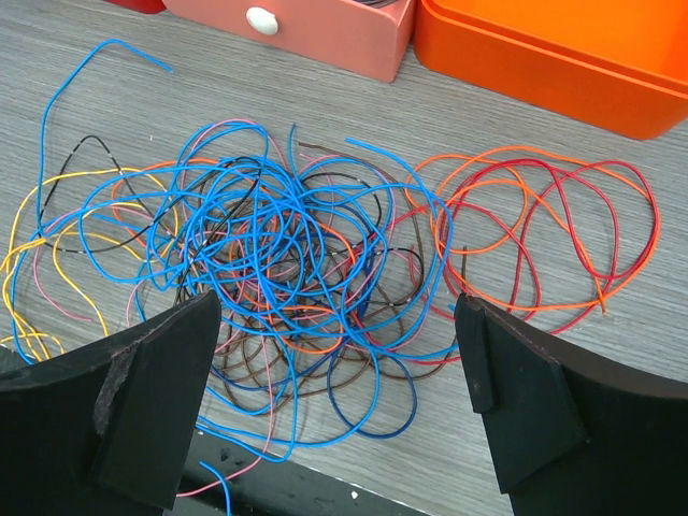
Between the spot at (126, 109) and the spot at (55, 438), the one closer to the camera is the spot at (55, 438).
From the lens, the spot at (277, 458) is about 0.252m away.
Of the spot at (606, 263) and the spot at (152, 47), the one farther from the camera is the spot at (152, 47).
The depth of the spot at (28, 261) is 0.299m.
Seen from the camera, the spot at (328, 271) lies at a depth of 0.273m.
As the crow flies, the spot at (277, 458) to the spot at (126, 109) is 0.269m.
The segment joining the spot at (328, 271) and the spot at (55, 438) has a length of 0.210m.
